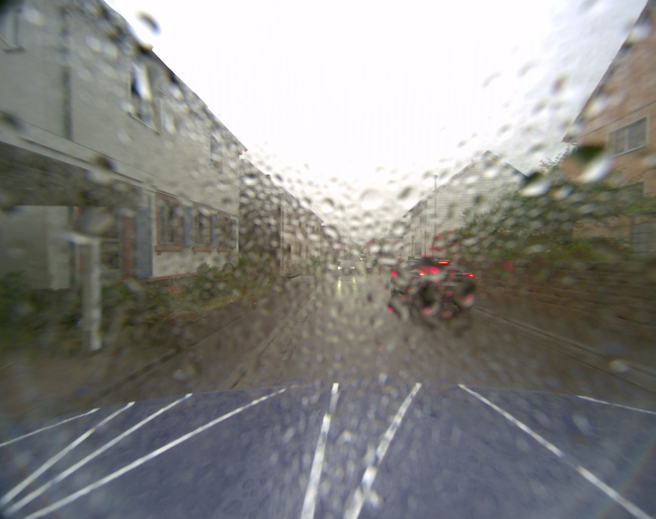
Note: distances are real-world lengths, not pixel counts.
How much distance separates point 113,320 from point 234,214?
7.65 m

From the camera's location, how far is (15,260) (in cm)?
469

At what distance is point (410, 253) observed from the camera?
27.0 metres

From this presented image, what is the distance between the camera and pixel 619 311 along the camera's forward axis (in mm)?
4577

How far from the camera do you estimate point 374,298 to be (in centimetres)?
1000

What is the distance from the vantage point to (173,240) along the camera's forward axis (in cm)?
809

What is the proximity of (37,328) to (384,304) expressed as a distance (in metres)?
8.23

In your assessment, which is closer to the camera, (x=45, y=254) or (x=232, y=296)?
(x=45, y=254)

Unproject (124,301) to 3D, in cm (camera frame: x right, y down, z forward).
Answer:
(-443, 93, 550)

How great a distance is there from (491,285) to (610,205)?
15.2 feet

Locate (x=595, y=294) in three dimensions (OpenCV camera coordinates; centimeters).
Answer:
(577, 75, 508)

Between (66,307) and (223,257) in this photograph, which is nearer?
(66,307)

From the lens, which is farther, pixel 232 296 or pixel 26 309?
pixel 232 296

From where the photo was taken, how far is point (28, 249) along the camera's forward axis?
4646mm

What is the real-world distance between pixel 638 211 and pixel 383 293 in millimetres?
8139

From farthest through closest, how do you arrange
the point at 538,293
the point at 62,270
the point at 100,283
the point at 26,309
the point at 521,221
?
the point at 521,221 > the point at 538,293 > the point at 100,283 > the point at 62,270 > the point at 26,309

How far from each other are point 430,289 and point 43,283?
7.87m

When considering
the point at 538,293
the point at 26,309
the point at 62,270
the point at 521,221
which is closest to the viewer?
the point at 26,309

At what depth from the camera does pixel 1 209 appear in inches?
144

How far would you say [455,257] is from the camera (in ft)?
45.2

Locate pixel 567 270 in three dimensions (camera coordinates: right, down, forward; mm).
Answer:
(5923, 261, 5844)

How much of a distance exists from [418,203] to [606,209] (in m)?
16.2

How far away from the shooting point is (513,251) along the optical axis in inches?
376
